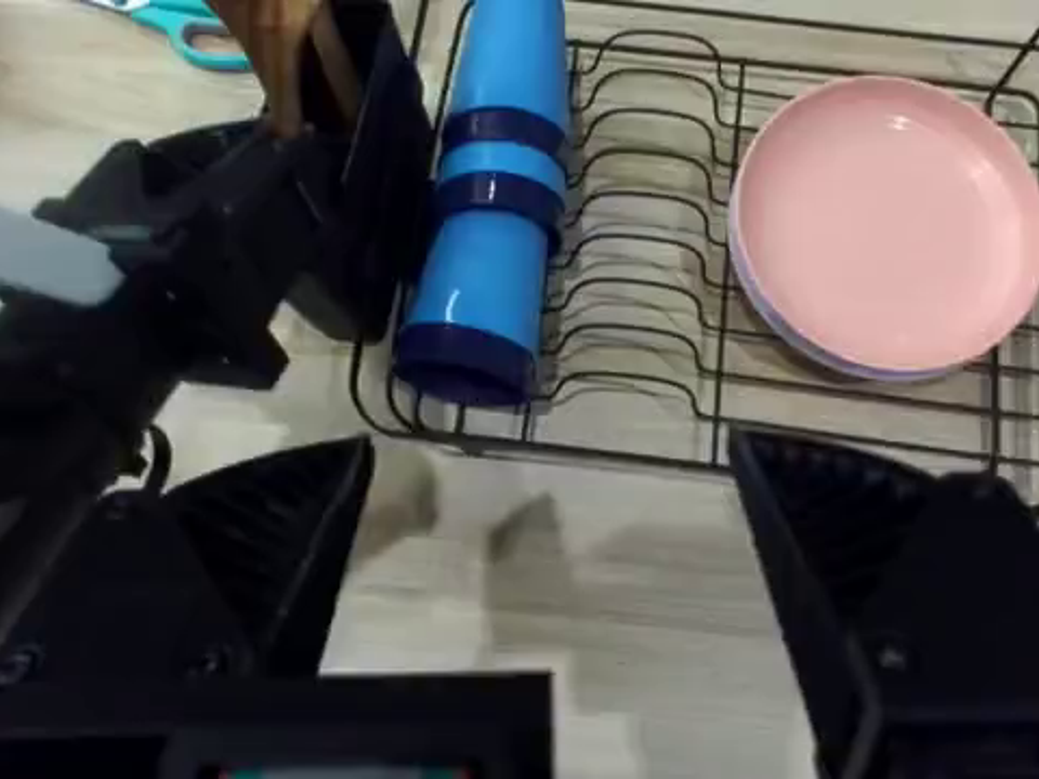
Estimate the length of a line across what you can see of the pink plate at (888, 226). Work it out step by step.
True span ≈ 17.5 cm
Edges: (775, 116), (998, 339)
Apparent span = sqrt((998 - 775)^2 + (339 - 116)^2) = 315 px
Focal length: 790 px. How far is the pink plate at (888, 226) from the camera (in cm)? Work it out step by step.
Depth = focal length * true span / apparent span = 790 * 17.5 / 315 = 43.9 cm
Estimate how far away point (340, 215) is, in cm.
36.1
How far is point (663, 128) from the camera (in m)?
0.525
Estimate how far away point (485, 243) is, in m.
0.410
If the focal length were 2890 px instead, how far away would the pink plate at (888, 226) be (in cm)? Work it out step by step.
Depth = focal length * true span / apparent span = 2890 * 17.5 / 315 = 160.6 cm
